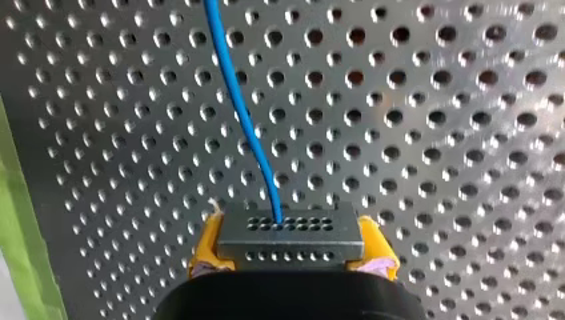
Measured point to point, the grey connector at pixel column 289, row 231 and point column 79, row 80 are 0.179 m apart.
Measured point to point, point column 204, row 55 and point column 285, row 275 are 0.154 m apart.
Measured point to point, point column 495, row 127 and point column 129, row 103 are 0.195 m apart.
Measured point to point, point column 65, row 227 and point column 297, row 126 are 0.188 m apart.
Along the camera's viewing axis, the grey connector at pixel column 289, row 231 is 0.122 m out.
